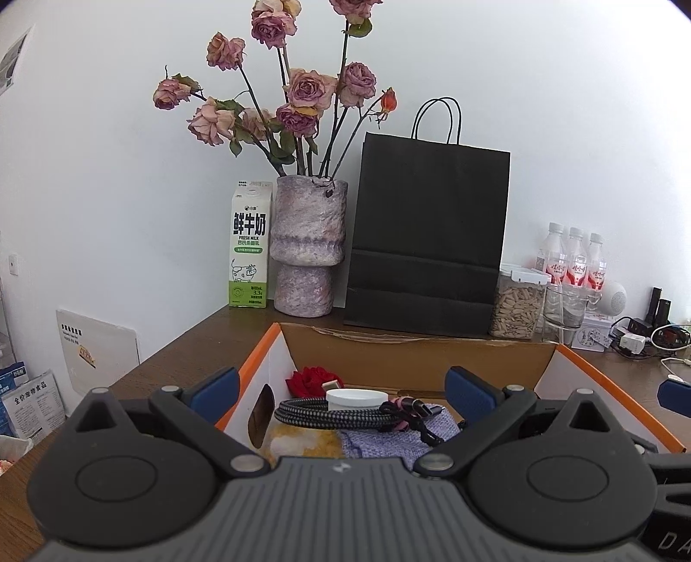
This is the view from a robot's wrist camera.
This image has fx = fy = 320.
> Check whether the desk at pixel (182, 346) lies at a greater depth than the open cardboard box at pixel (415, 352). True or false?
True
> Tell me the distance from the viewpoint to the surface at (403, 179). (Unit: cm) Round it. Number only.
50
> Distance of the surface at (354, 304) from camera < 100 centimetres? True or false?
True
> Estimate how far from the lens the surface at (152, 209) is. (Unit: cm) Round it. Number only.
67
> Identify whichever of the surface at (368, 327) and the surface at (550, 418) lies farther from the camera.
surface at (368, 327)
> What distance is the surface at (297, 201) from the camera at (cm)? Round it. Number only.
51
